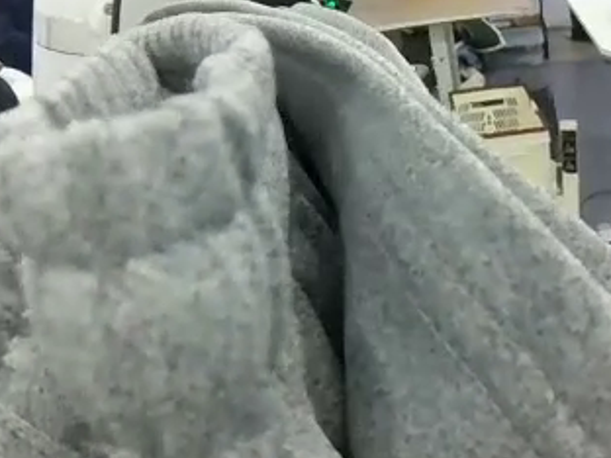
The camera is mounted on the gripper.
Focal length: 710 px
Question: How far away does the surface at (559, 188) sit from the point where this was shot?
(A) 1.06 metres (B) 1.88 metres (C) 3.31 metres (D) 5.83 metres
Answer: B

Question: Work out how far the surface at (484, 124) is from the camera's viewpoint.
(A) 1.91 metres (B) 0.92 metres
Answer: A

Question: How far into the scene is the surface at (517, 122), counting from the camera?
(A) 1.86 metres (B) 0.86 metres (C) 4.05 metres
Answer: A

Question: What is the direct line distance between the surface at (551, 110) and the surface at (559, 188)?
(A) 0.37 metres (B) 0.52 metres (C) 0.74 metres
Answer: A

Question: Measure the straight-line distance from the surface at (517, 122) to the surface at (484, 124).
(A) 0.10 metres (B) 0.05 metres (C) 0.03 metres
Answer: A

